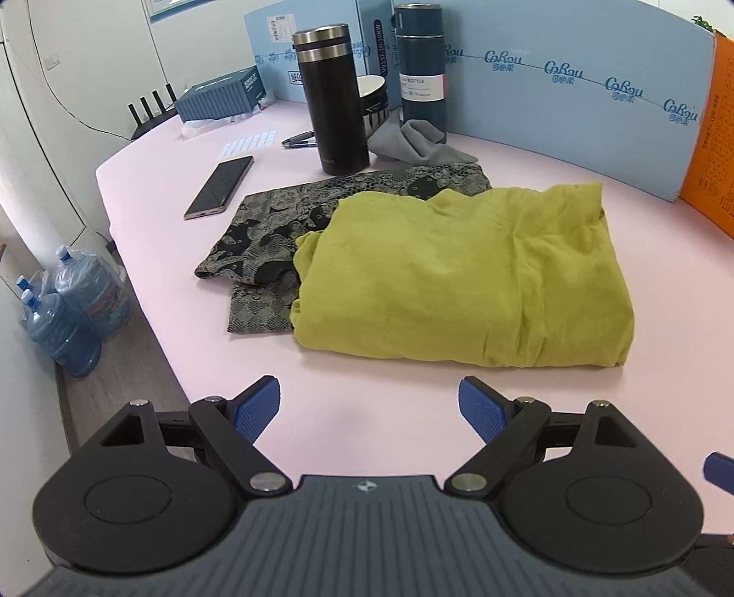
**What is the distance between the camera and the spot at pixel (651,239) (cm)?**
about 31.5 cm

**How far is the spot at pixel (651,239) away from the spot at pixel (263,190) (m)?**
about 0.528 m

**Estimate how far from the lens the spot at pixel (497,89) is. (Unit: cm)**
about 38.5 cm

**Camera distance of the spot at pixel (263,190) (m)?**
about 0.453 m

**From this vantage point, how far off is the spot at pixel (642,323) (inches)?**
about 9.9 in

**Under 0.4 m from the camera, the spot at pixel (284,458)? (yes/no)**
yes

